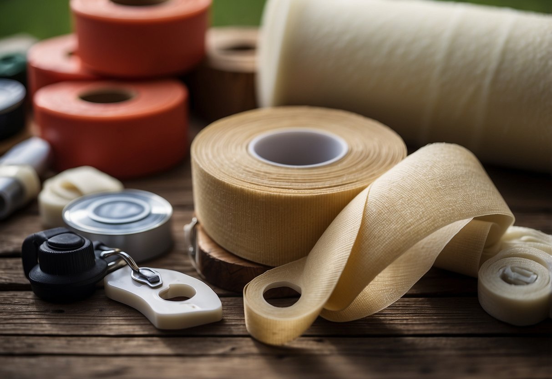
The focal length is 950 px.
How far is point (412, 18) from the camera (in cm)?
49.7
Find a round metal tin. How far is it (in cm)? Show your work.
Position in the image: (124, 221)
Edge pixels: (64, 209), (170, 230)
Size in pixels = sqrt((170 - 64)^2 + (230 - 209)^2) = 108 px
True size: about 5.0 cm
Distance from the camera = focal length * true size / size in pixels = 950 * 5.0 / 108 = 44.0 cm
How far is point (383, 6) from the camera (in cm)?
51.0
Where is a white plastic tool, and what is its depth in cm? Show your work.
Position in the image: (164, 296)
Edge pixels: (103, 279), (222, 313)
Size in pixels = sqrt((222 - 103)^2 + (313 - 279)^2) = 124 px
True size: about 5.1 cm
Distance from the camera = focal length * true size / size in pixels = 950 * 5.1 / 124 = 39.1 cm
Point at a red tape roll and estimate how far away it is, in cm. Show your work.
Position in the image: (114, 125)
Edge pixels: (36, 120), (187, 129)
Size in pixels = sqrt((187 - 36)^2 + (129 - 120)^2) = 151 px
True size: about 8.1 cm
Distance from the camera = focal length * true size / size in pixels = 950 * 8.1 / 151 = 51.0 cm
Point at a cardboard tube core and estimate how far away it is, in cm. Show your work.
Position in the image: (298, 148)
Edge pixels: (248, 148), (348, 148)
Size in pixels = 348 - 248 = 100 px
True size: about 4.8 cm
Distance from the camera = focal length * true size / size in pixels = 950 * 4.8 / 100 = 45.6 cm
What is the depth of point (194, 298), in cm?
39.0
